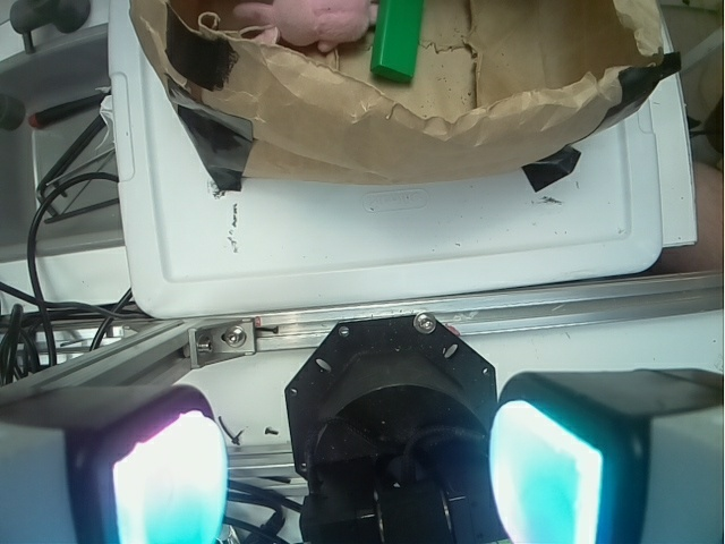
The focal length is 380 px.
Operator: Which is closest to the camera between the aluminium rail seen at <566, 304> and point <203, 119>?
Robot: point <203, 119>
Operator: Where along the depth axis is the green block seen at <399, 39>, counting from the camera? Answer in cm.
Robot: 24.4 cm
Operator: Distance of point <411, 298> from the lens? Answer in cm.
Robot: 26.9 cm
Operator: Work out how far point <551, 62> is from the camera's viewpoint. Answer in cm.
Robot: 24.2 cm
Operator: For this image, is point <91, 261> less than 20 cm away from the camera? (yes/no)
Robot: no
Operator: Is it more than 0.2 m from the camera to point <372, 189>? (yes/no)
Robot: yes
